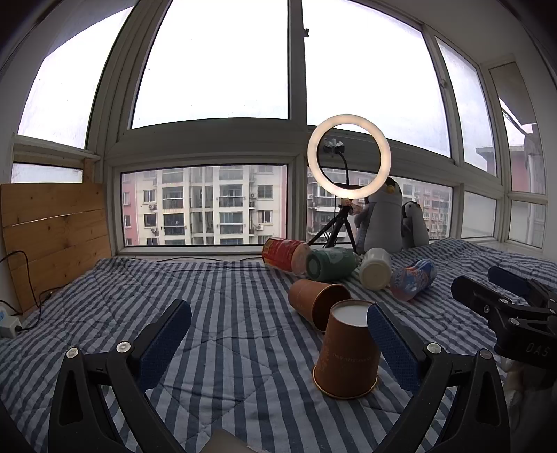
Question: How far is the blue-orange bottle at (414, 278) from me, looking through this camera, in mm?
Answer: 342

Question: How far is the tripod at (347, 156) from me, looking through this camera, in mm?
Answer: 673

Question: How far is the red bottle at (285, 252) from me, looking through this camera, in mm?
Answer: 496

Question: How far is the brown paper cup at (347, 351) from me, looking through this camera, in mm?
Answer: 156

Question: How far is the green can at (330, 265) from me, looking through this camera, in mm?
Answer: 456

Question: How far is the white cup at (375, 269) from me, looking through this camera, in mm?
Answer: 410

